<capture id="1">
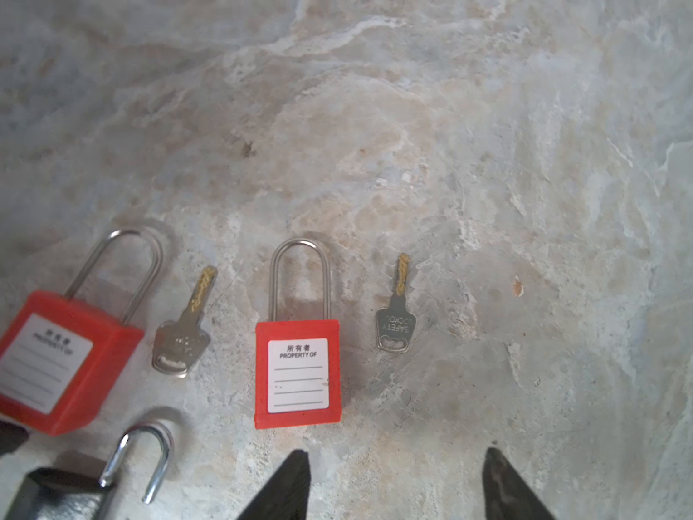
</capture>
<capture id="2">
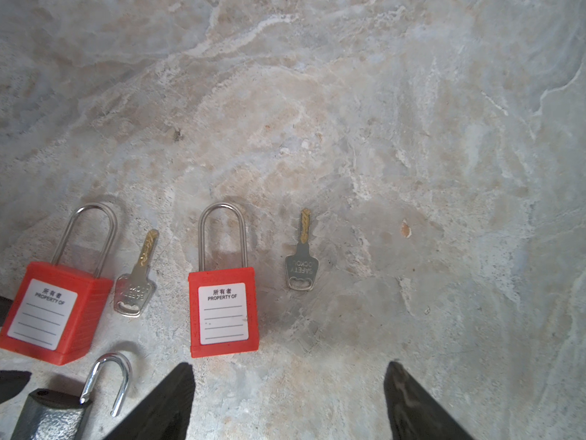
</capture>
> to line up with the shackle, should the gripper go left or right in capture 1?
left
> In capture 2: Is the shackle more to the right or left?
left
